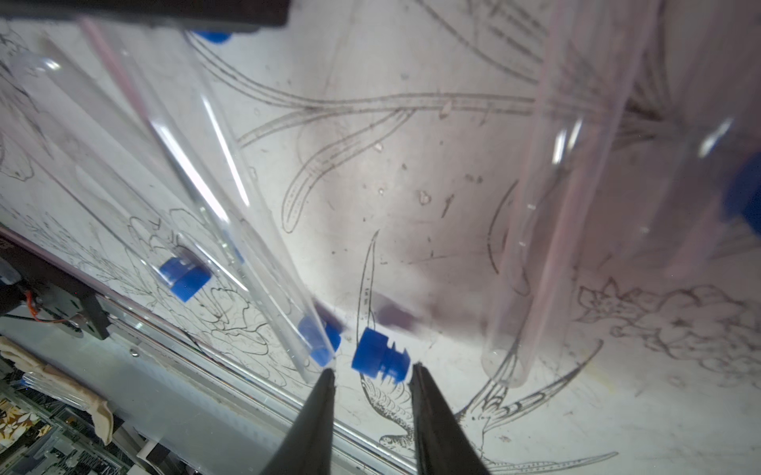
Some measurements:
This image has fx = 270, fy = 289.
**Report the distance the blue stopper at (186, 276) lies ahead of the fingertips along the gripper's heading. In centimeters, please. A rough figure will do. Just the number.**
5

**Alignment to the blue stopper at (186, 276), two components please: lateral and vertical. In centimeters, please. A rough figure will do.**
left by 10 / up by 1

